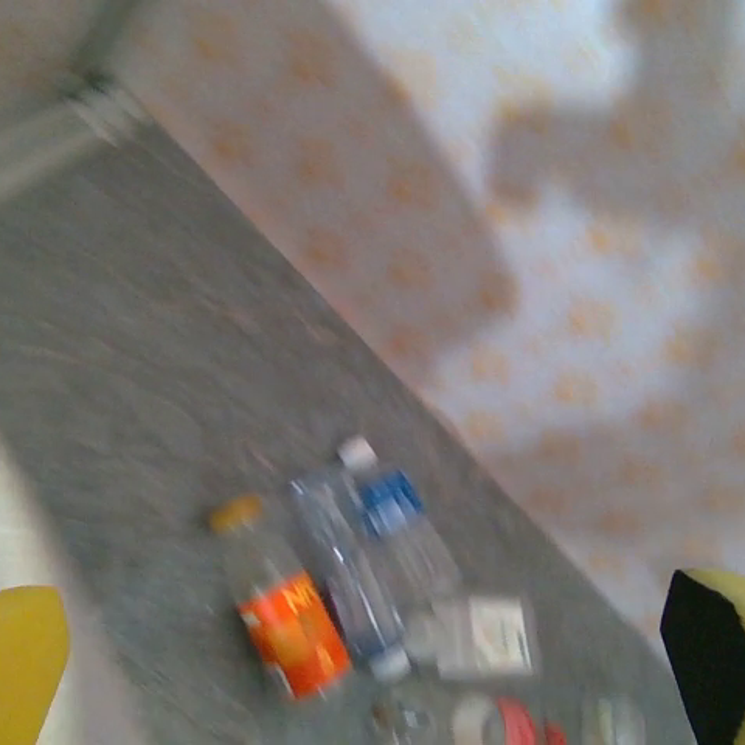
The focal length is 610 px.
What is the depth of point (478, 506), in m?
0.742
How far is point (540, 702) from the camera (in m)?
0.689
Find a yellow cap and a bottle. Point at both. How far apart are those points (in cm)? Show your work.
Yellow cap: pixel (242, 511), depth: about 46.8 cm
Bottle: pixel (297, 643), depth: about 43.9 cm
Difference across the image: about 9.9 cm
Depth difference = 46.8 - 43.9 = 2.9 cm
Distance = sqrt(difference across the image^2 + depth difference^2) = sqrt(9.9^2 + 2.9^2) = 10.3 cm
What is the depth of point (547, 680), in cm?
71.2
